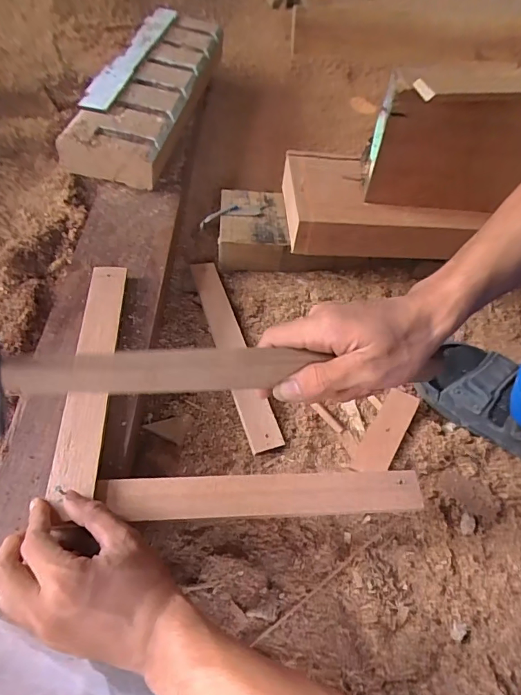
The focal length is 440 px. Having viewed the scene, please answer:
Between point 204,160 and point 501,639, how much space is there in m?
0.81

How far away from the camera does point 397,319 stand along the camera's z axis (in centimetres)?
30.5

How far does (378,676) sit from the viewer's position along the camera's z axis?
38.0 centimetres

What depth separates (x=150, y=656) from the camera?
0.28m

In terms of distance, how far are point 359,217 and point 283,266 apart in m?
0.14

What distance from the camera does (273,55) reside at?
103.4 centimetres

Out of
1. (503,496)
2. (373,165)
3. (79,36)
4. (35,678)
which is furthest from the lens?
(79,36)

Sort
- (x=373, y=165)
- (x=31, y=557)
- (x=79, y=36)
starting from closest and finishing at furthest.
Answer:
(x=31, y=557) < (x=373, y=165) < (x=79, y=36)

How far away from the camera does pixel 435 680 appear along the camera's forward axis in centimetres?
38.4

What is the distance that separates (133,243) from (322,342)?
0.38 metres

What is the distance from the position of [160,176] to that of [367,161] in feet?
1.01

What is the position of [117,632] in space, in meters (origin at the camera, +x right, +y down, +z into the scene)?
(-0.093, 0.185, 0.290)

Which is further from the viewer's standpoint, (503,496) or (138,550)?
(503,496)

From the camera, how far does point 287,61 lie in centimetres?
102.5

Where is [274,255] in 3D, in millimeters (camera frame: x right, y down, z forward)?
(21, -132, 624)

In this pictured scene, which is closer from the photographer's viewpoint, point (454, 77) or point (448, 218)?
point (448, 218)

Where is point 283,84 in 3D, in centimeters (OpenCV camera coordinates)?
(5.5, -61.7, 101.4)

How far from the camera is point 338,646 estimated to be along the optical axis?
15.33 inches

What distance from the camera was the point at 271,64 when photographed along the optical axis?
40.58 inches

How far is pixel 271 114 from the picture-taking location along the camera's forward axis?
0.95 metres

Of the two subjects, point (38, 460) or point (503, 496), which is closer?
point (38, 460)

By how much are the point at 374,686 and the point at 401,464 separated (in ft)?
0.66

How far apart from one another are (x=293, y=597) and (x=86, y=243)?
477 millimetres
